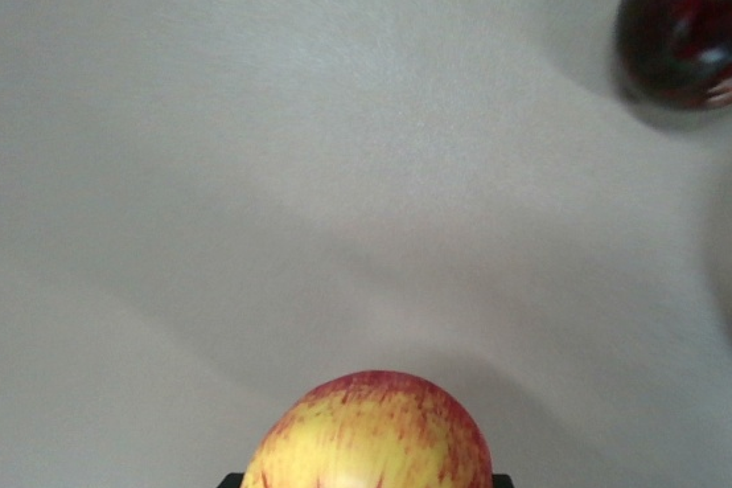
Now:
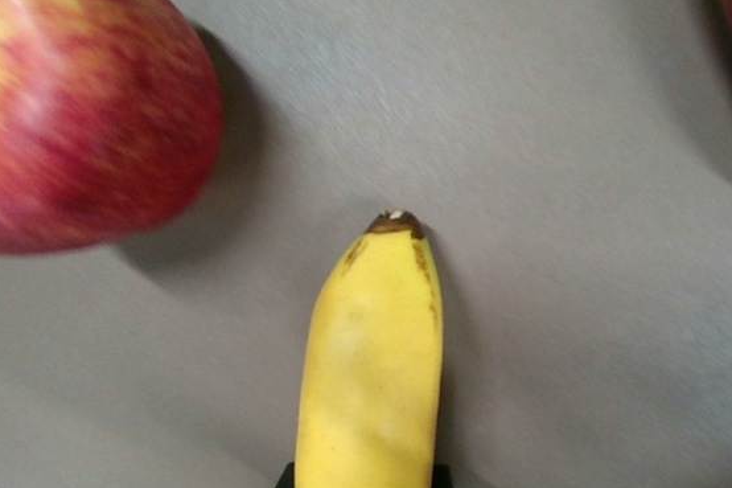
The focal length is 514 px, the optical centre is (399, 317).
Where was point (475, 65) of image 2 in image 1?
[617, 335]
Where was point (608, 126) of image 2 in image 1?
[699, 372]
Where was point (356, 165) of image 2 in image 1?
[538, 389]
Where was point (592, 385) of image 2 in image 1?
out of view
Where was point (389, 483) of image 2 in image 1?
out of view
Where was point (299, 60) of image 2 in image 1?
[503, 327]
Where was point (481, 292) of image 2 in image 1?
[616, 463]
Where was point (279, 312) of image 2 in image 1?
hidden
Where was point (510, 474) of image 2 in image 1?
out of view
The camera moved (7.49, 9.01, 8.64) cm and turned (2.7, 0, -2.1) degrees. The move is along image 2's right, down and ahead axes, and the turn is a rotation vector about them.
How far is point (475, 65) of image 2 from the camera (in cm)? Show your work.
Match in image 1: (617, 335)
Lens distortion: small
Without the rotation = (617, 335) rotated by (-2.7, 0, 2.1) degrees = (616, 367)
Shift in y = 367 − 65 = 302 px
Pixels from centre = 367 − 317 = 50 px
Depth = (focal length × move down − pixels from centre × move ahead) / shift = (514 × 9.01 − 50 × 8.64) / 302 = (4631.14 − 432) / 302 = 4199.14 / 302 = 13.9 cm
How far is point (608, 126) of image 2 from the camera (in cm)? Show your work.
Match in image 1: (699, 372)
Lens distortion: small
Without the rotation = (699, 372) rotated by (-2.7, 0, 2.1) degrees = (698, 408)
Shift in y = 408 − 126 = 282 px
Pixels from centre = 408 − 317 = 91 px
Depth = (focal length × move down − pixels from centre × move ahead) / shift = (514 × 9.01 − 91 × 8.64) / 282 = (4631.14 − 786.24) / 282 = 3844.9 / 282 = 13.6 cm
